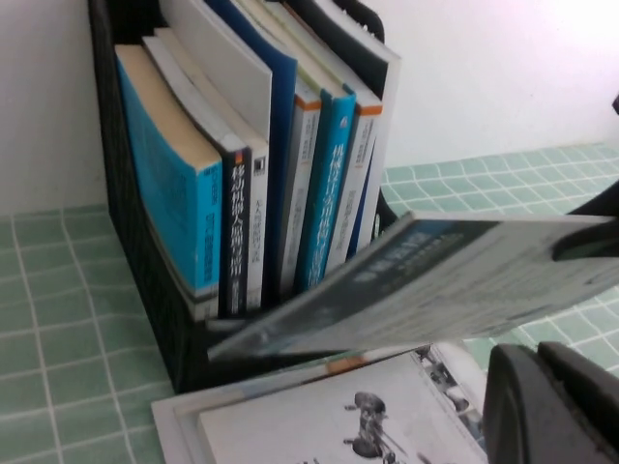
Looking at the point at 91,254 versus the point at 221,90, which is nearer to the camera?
the point at 221,90

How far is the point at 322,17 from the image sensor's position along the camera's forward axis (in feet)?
1.47

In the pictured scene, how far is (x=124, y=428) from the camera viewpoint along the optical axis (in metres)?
0.47

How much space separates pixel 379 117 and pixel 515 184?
0.54 meters

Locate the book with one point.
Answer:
(435, 280)

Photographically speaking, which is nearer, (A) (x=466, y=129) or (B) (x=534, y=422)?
(B) (x=534, y=422)

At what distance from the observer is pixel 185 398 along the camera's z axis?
48.8cm

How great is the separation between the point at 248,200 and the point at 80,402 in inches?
9.24

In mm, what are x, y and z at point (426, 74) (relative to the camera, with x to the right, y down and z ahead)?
(146, -209, 756)

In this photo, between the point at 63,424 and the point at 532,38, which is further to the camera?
the point at 532,38

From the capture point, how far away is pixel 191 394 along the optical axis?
49.0cm

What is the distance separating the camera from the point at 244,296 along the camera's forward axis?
1.497 ft

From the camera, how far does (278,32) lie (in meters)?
0.44

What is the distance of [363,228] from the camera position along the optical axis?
1.654ft

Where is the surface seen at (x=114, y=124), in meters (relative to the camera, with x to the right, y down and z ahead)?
(-0.173, -0.100, 0.520)

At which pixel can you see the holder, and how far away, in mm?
[169,320], 488 mm

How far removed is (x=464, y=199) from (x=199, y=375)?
485mm

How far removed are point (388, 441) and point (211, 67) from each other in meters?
0.32

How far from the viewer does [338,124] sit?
39.0cm
